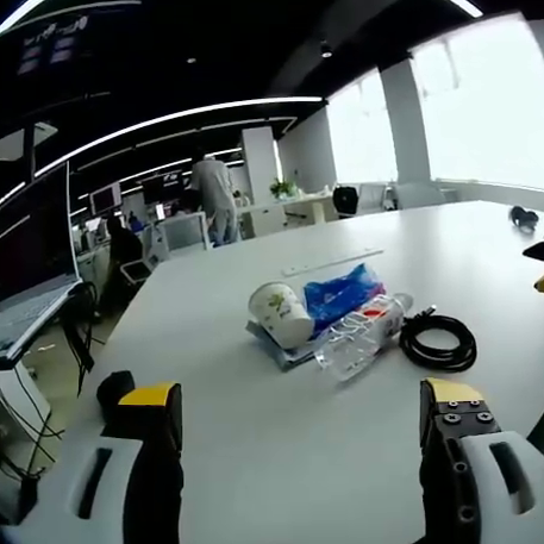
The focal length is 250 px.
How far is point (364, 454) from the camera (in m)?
0.175
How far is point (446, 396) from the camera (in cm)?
8.1
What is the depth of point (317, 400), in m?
0.249
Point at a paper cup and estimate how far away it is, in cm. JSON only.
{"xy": [275, 304], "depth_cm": 33.3}
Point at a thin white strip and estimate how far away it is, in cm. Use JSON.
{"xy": [270, 99], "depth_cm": 350.3}
